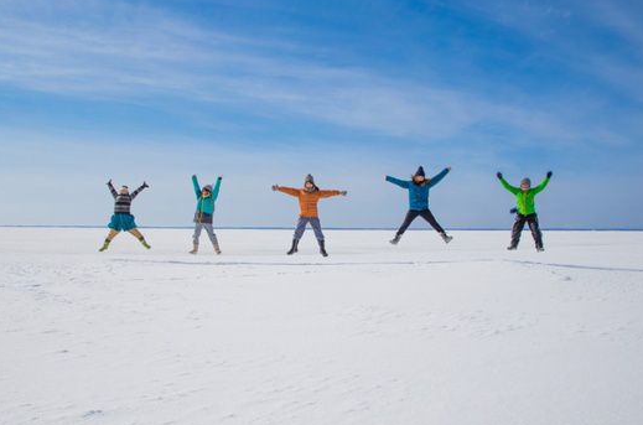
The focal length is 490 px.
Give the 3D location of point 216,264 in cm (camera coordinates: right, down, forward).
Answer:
(-190, 94, 889)

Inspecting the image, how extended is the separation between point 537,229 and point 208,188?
9044 mm

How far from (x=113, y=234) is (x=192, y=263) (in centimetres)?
543

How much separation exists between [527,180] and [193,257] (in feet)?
30.3

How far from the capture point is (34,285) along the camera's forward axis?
6.30 m

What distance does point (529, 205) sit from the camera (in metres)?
13.7

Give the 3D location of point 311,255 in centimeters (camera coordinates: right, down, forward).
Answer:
(-25, 107, 1213)

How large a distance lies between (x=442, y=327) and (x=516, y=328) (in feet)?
2.12

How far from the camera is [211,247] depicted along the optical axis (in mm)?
16230

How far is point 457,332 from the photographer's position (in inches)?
168

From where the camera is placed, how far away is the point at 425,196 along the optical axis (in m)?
13.4

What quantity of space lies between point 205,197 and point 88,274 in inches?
251

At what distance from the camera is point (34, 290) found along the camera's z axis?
5.99 m

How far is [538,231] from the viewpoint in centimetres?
1300

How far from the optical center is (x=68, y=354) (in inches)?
139

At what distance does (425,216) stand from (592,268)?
5.69 metres

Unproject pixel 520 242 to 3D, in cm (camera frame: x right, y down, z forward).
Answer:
(839, 125, 2061)

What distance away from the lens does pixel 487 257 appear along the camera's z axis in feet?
35.3
